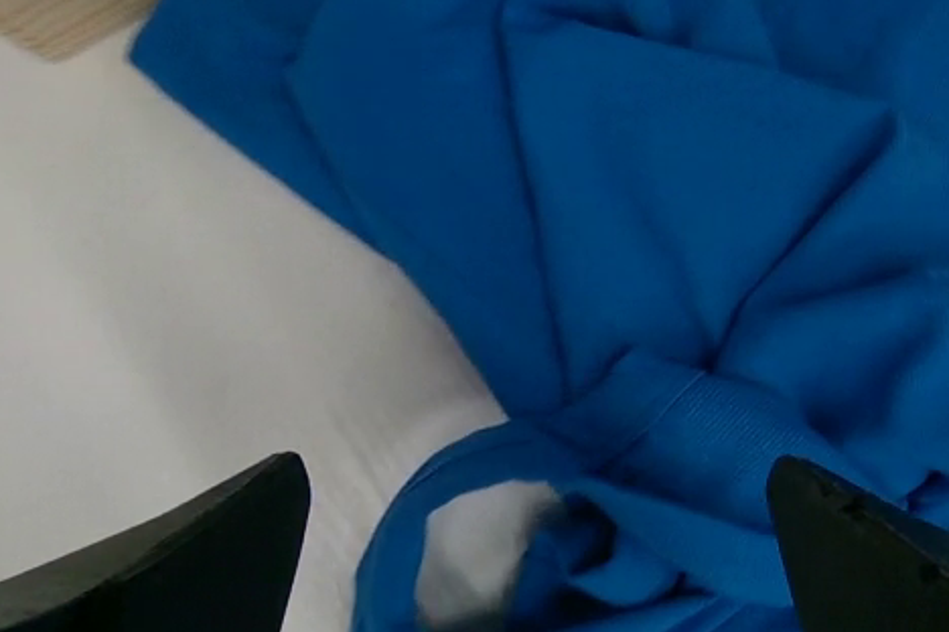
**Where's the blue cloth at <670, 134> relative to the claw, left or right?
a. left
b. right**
b. right

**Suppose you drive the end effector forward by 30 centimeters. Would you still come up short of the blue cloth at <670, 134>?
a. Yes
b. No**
b. No

